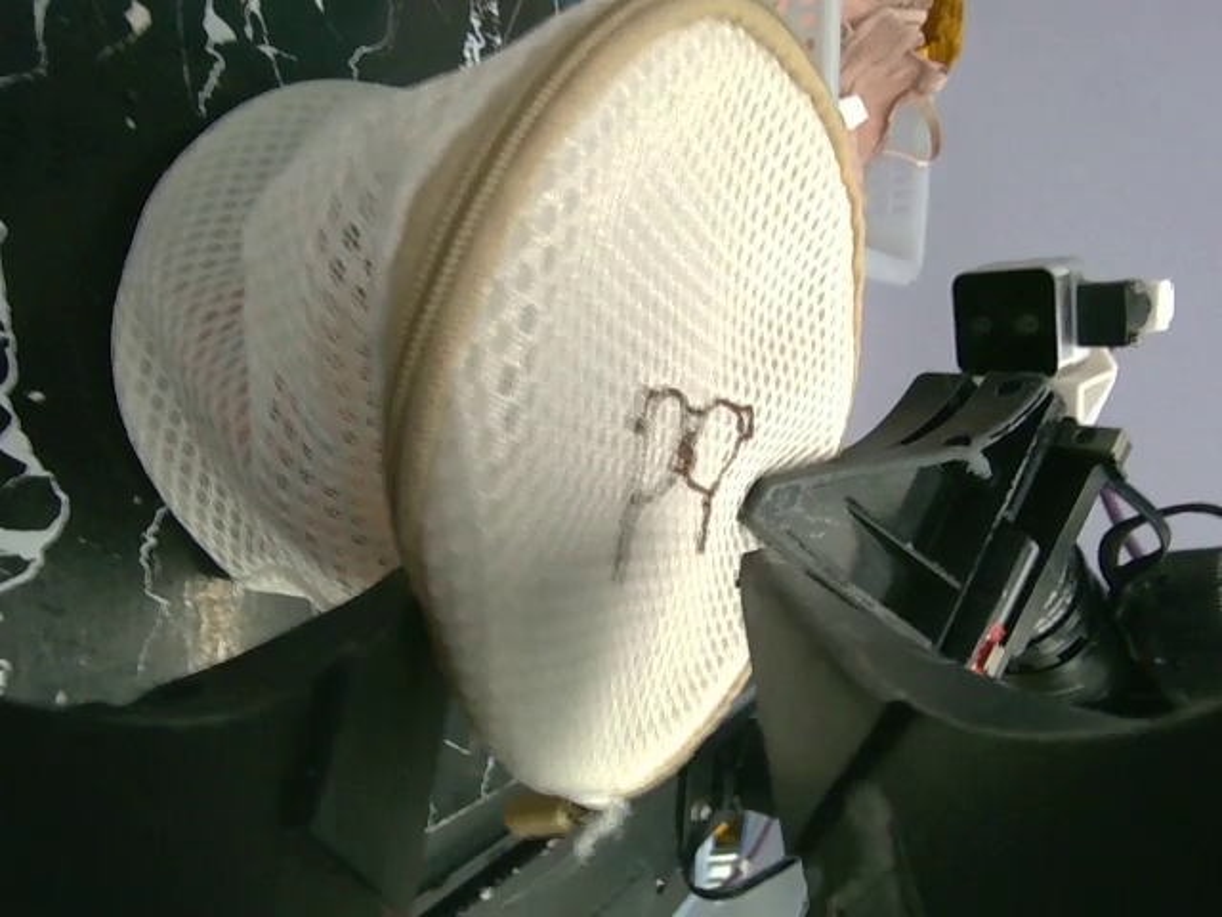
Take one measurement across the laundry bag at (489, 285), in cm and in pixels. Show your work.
Real size ~ 16.0 cm
Endpoints: (240, 109), (758, 475)
Apparent size = sqrt((758 - 240)**2 + (475 - 109)**2) = 634 px
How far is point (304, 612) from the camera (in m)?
0.23
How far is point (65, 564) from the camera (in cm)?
17.6
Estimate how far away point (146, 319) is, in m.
0.17
